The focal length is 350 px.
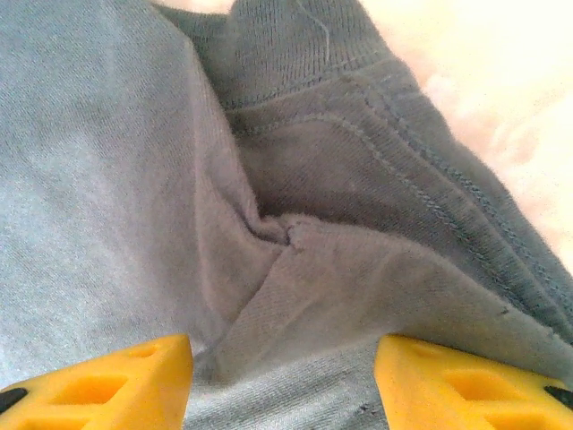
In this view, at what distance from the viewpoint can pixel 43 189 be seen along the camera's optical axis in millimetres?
112

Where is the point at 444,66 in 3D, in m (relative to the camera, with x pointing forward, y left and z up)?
(0.076, -0.034, 0.033)

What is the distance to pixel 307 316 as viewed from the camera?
0.087 metres

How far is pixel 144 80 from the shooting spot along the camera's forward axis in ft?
0.311

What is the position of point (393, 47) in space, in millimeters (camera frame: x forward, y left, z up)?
(79, -24, 39)

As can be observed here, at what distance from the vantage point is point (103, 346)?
0.121 metres

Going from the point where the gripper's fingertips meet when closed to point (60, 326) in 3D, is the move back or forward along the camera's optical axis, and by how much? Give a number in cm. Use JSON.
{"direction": "forward", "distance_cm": 3.0}

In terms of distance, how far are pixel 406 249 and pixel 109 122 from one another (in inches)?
3.44

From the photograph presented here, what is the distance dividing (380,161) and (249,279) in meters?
0.044

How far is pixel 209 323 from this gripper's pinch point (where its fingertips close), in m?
0.026

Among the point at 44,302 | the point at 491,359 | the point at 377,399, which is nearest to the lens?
the point at 491,359

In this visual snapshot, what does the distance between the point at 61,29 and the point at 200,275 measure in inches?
3.16

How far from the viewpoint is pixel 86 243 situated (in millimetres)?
115

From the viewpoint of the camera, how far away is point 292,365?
99 millimetres

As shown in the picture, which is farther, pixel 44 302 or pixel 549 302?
pixel 44 302

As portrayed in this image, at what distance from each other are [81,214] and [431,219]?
0.341 feet

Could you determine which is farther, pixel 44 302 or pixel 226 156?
pixel 44 302

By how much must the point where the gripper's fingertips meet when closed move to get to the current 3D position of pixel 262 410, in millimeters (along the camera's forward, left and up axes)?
(12, 8, -23)

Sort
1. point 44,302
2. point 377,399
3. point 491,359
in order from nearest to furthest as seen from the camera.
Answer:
point 491,359 < point 377,399 < point 44,302

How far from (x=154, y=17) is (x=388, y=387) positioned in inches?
4.42

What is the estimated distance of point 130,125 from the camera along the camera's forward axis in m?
0.099

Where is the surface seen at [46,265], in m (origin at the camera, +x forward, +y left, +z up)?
(0.120, 0.083, -0.016)

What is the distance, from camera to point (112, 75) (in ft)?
0.319

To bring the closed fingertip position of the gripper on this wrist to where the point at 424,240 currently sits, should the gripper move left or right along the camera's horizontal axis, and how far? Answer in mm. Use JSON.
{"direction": "right", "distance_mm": 32}

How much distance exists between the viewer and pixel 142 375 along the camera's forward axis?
6.8 cm
